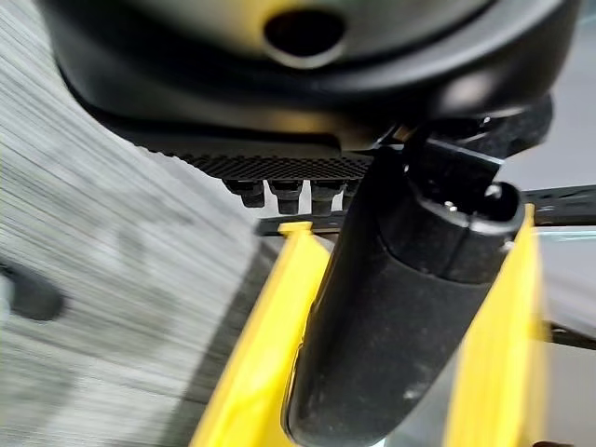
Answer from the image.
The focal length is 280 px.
Depth of the spot at pixel (386, 422) from the viewer (mm)? Tell me briefly. Its depth is about 79 mm.
How far into the scene is the spot at pixel (349, 421), counting from the camera (mm)? Tell me briefly. Looks like 81 mm.
Say which is nearer to the lens: the spot at pixel (29, 270) or the spot at pixel (227, 172). Tell me briefly. Pretty sure it's the spot at pixel (227, 172).
How far is the spot at pixel (277, 277) from where the picture was taken (mm)? Tell me briefly. I'd estimate 561 mm.
Looking at this photo, what's the depth of the spot at pixel (169, 409) (mm)? Tell me briefly. Around 587 mm.
How far does the spot at pixel (242, 390) lie from the point of view of this shot (mm)? Tell me briefly. 492 mm from the camera.
